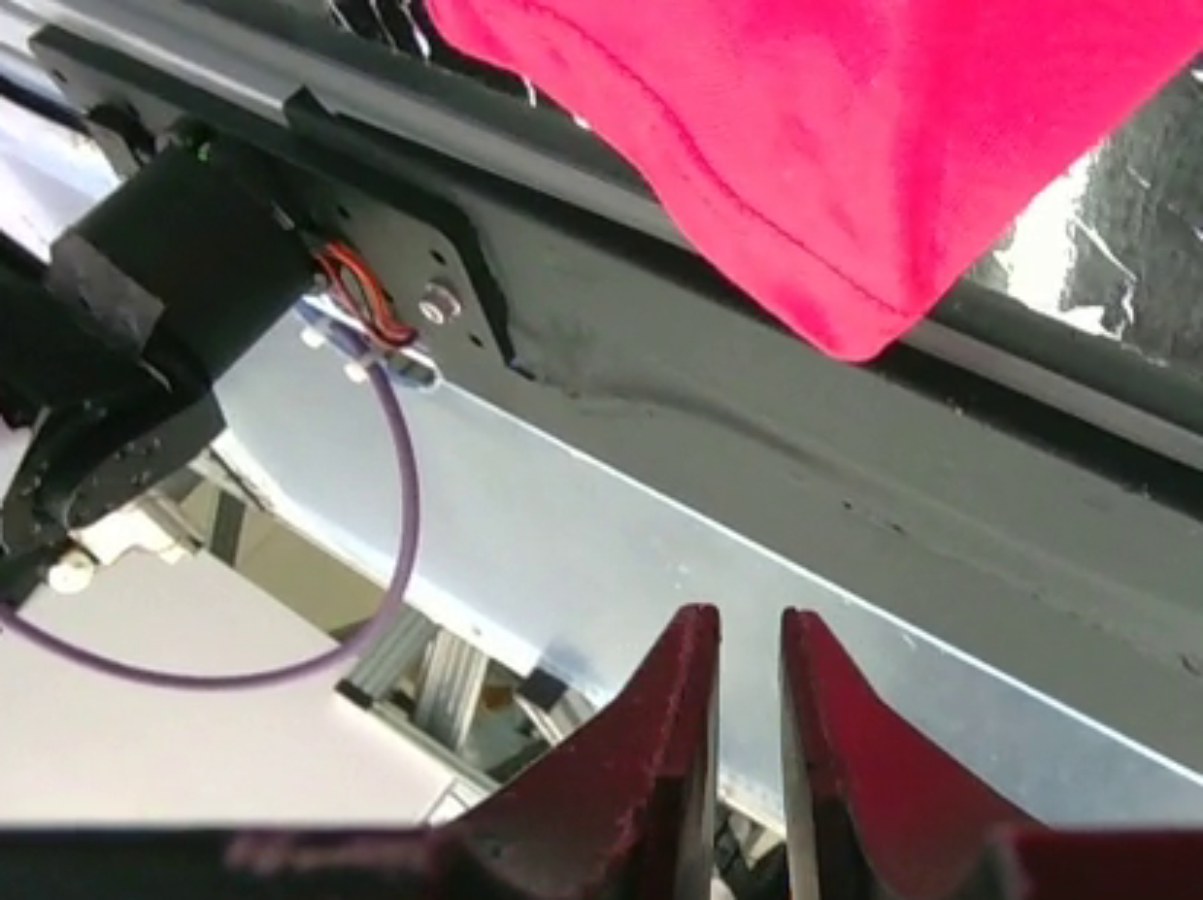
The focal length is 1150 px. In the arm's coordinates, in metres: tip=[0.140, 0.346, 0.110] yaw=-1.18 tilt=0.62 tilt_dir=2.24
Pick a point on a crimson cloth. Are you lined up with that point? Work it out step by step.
Crimson cloth: pixel (849, 4)
Where the gripper would land if it went straight down: (1090, 168)
Error right in the picture: about -0.039 m
Error up in the picture: about 0.025 m
Picture right, in the arm's axes = (cos(yaw), sin(yaw)) = (cos(-1.18), sin(-1.18)) = (0.381, -0.925)
Picture up, in the arm's axes = (-sin(yaw), cos(yaw)) = (0.925, 0.381)
Move = error right * picture right + error up * picture up = -0.039 * (0.381, -0.925) + 0.025 * (0.925, 0.381) = (0.008, 0.046) m
New position = tip + move = (0.140, 0.346) + (0.008, 0.046) = (0.148, 0.392) m
Distance to move = sqrt(0.008^2 + 0.046^2) = 0.047 m
Lined up (within 0.02 m)? 0.047 >= 0.02, so no
